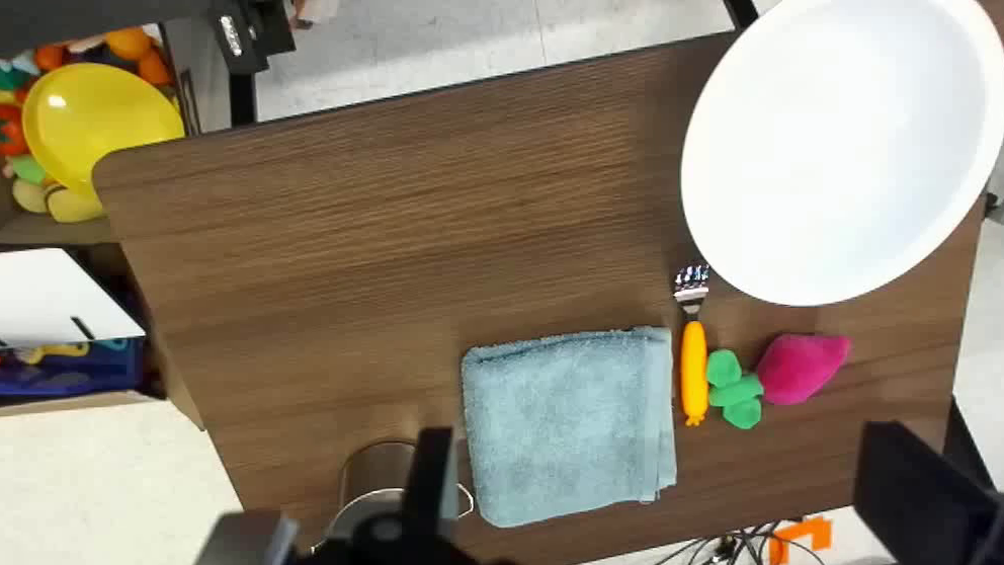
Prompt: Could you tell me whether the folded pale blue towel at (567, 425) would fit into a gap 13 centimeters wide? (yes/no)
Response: no

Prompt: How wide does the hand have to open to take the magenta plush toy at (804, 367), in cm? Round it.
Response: about 6 centimeters

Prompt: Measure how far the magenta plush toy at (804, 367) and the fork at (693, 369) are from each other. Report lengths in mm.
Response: about 84 millimeters

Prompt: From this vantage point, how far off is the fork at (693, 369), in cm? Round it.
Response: about 60 centimeters

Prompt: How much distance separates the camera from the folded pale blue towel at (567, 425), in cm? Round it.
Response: about 61 centimeters

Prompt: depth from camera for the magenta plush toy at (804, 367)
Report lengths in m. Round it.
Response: about 0.58 meters

